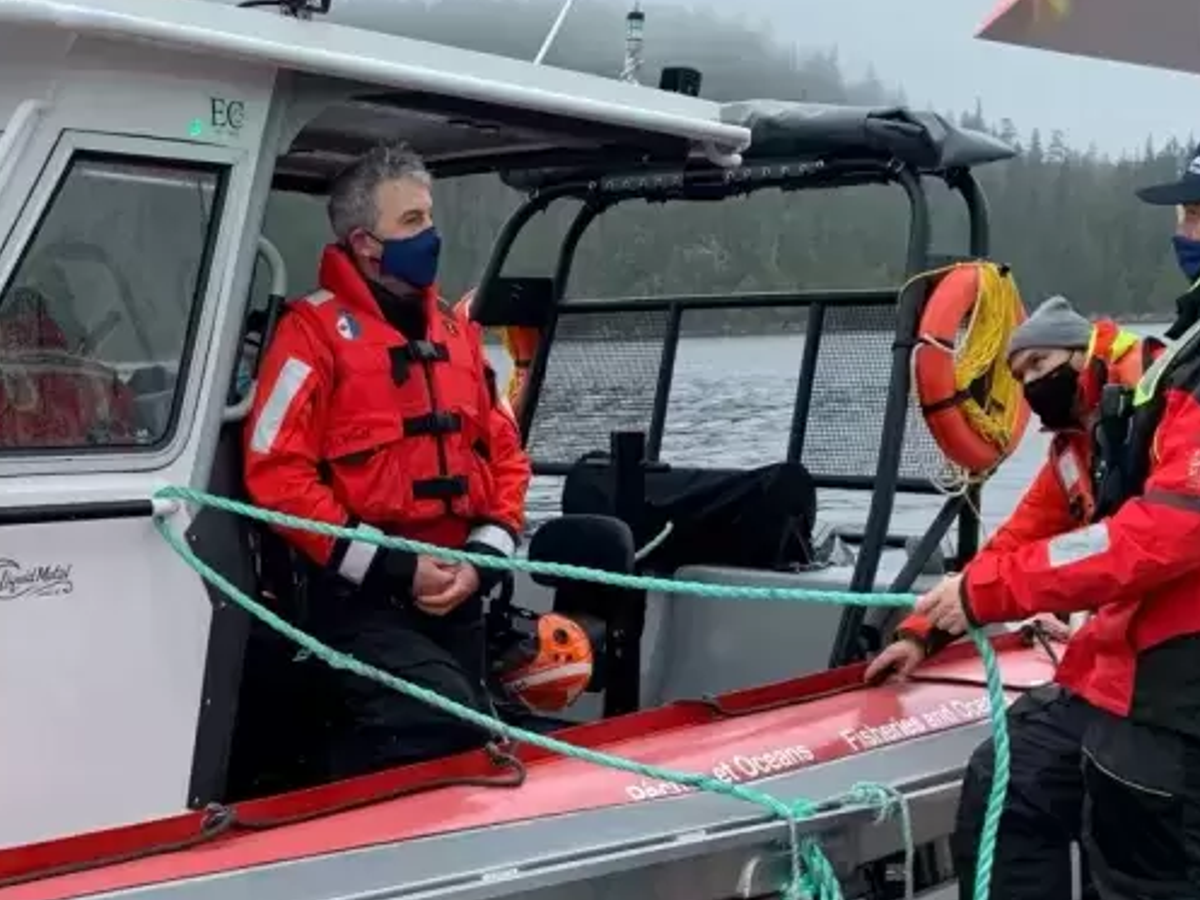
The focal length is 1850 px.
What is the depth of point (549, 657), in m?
3.764
